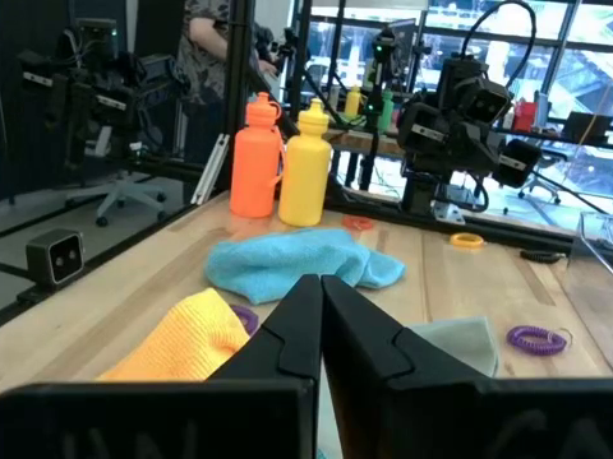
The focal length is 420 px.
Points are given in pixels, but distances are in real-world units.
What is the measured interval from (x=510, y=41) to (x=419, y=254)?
4369 millimetres

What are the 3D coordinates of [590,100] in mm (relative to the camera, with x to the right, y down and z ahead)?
(2818, -1288, 4214)

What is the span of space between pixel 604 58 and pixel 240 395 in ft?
17.31

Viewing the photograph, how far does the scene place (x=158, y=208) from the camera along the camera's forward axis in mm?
2801

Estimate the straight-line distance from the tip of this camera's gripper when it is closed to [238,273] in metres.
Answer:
0.35

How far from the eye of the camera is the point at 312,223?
68.3 cm

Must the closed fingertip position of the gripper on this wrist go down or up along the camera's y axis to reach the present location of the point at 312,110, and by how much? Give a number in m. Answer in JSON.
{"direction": "up", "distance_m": 0.198}

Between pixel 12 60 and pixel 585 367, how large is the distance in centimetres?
303.7

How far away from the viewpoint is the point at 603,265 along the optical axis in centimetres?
47.6

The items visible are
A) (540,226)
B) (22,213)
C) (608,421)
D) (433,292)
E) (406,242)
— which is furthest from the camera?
(22,213)

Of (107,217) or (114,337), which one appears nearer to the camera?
(114,337)

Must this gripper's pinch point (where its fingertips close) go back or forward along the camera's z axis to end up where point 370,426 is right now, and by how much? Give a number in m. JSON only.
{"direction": "back", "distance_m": 0.044}

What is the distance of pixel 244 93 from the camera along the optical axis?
2.442ft

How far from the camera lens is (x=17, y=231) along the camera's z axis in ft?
7.57

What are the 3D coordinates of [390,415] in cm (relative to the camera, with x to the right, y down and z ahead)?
(1.1, 2.5, 5.7)

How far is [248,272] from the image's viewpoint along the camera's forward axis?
0.45 meters

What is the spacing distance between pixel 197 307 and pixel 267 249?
25.7 cm

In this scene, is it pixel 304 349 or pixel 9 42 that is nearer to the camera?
pixel 304 349

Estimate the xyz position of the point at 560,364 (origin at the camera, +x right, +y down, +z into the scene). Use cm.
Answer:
(25.1, 13.3, 42.1)

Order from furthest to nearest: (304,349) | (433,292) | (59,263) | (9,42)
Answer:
(9,42), (433,292), (59,263), (304,349)

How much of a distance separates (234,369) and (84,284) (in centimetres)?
43.2

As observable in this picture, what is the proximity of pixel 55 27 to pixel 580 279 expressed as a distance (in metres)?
3.14

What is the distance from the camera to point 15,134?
255.3cm

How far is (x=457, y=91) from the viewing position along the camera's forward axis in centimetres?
58.1

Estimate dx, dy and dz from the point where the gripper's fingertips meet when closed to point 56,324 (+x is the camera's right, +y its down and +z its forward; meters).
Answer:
(-0.231, 0.068, 0.254)

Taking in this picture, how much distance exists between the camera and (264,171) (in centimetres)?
65.6

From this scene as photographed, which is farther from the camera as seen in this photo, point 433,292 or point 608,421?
point 433,292
